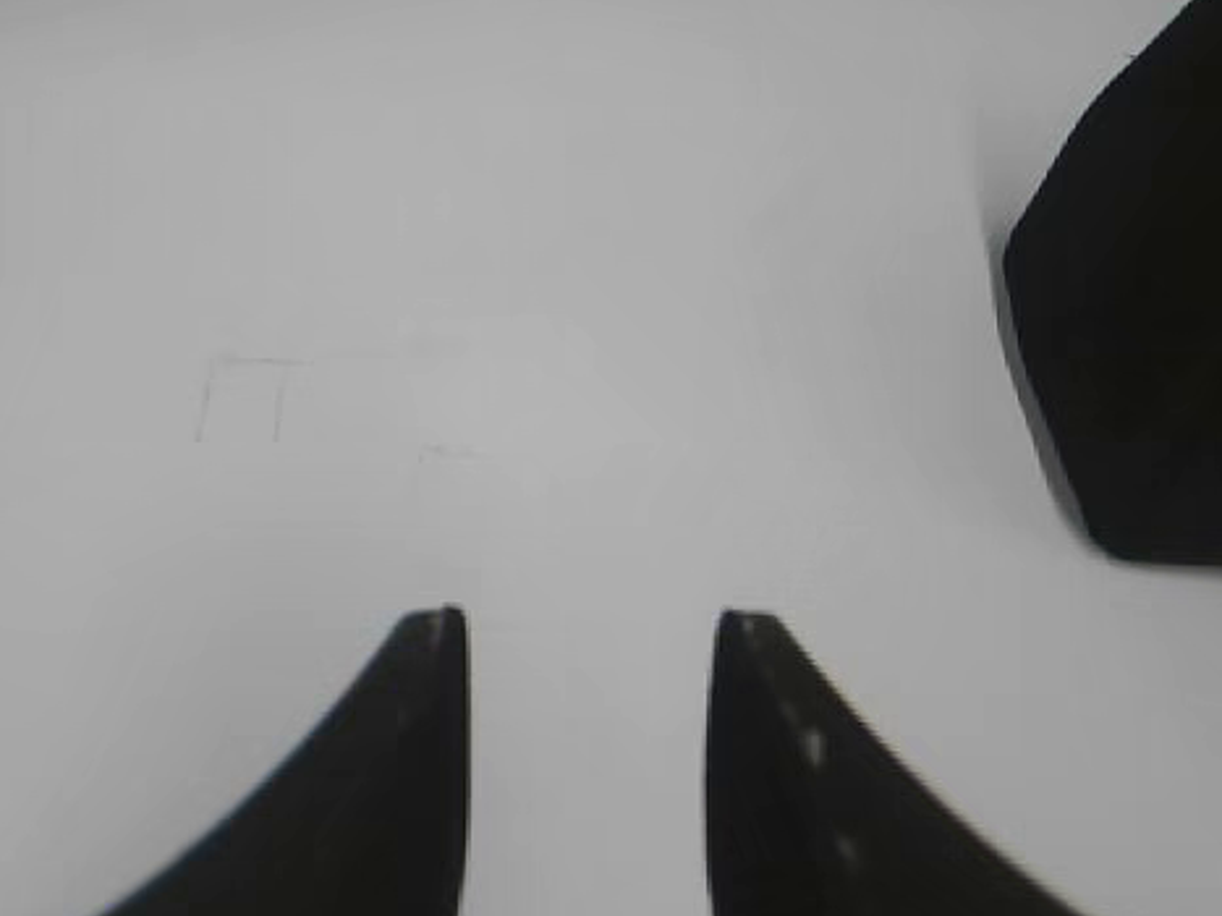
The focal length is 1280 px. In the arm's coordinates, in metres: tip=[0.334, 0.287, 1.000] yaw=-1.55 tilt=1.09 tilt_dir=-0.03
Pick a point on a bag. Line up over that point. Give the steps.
Bag: at (1220, 273)
Spot straight below the gripper: below the image
Error right in the image ≈ 0.202 m
Error up in the image ≈ 0.222 m
Image right, in the arm's axes = (cos(yaw), sin(yaw)) = (cos(-1.55), sin(-1.55)) = (0.021, -1.000)
Image up, in the arm's axes = (-sin(yaw), cos(yaw)) = (1.000, 0.021)
Move = error right × image right + error up × image up = 0.202 × (0.021, -1.000) + 0.222 × (1.000, 0.021) = (0.226, -0.197) m
Target = tip + move = (0.334, 0.287) + (0.226, -0.197) = (0.560, 0.090) m
Length of the move = √(0.226² + (-0.197)²) = 0.300 m
Lined up before the move (within 0.02 m)? 0.300 ≥ 0.02, so no
